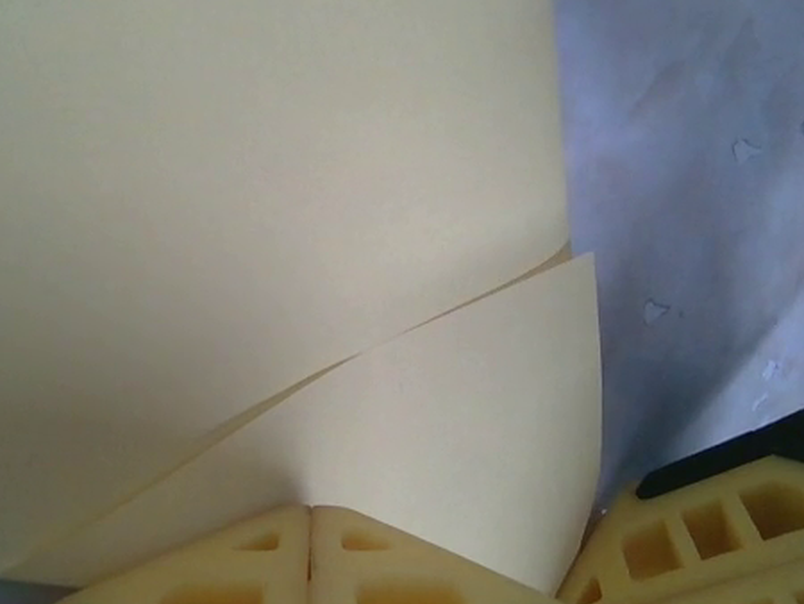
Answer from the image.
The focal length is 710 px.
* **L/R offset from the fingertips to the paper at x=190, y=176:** left: 0.013 m
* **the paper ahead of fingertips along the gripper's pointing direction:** 0.006 m
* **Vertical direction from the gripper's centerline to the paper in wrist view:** up
